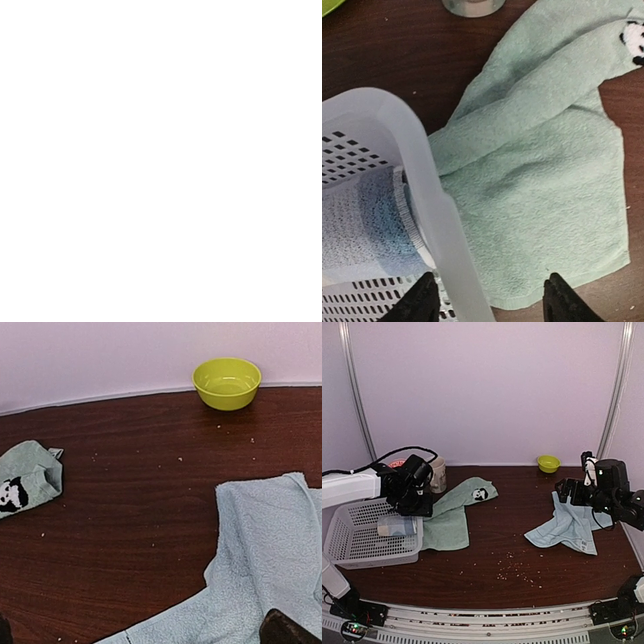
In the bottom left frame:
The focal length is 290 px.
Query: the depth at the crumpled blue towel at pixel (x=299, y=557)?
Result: Roughly 10.2 in
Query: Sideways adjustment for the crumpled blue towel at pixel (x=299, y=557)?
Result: Right 6.8 in
